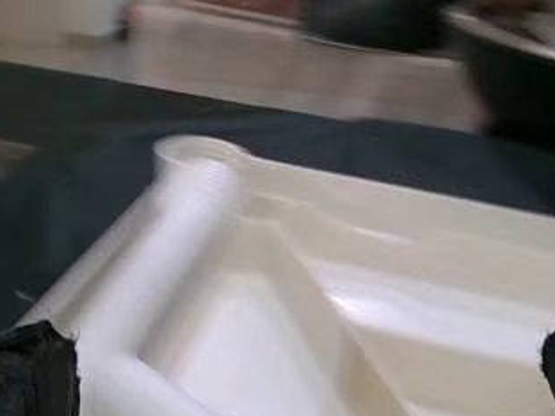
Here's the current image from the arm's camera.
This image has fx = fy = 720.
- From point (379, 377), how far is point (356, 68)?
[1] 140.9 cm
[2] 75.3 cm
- 2
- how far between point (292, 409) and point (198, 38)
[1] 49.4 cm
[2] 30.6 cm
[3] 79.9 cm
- 3
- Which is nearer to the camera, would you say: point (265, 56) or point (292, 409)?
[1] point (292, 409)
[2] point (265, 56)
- 1
